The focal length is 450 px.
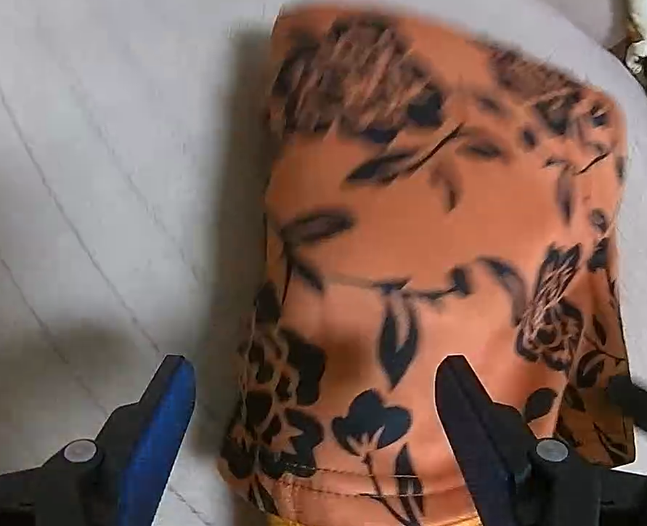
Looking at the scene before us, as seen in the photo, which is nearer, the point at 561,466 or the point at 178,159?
the point at 561,466

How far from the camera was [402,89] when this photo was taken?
0.158 metres

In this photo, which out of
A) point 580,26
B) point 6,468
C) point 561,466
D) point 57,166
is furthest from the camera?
point 580,26

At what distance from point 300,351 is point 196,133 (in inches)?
4.06

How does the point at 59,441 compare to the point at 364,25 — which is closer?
the point at 59,441

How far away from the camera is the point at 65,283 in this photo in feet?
0.448

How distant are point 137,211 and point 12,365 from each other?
0.237 ft

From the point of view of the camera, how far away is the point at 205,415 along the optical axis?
148 mm

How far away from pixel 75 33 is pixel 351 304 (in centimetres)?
16.8

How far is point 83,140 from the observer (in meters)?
0.152

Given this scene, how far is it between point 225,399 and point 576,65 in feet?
1.629

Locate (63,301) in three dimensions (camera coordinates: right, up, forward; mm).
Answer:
(-88, -13, 135)

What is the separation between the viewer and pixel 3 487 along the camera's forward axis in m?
0.060

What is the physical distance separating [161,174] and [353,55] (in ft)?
0.285

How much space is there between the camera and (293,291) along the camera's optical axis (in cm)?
13.2

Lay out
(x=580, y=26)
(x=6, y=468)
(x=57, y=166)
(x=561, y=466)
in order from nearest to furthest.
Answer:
1. (x=561, y=466)
2. (x=6, y=468)
3. (x=57, y=166)
4. (x=580, y=26)

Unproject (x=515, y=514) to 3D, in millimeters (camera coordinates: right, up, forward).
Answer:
(34, -44, 65)

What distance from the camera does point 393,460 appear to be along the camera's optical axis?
0.122m

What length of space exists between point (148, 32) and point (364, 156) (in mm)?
122

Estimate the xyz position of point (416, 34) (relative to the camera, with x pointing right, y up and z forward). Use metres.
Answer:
(0.039, 0.095, 0.167)

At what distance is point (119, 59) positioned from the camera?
0.167 meters

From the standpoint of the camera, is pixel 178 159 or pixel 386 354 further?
pixel 178 159

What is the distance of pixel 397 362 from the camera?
0.420 ft
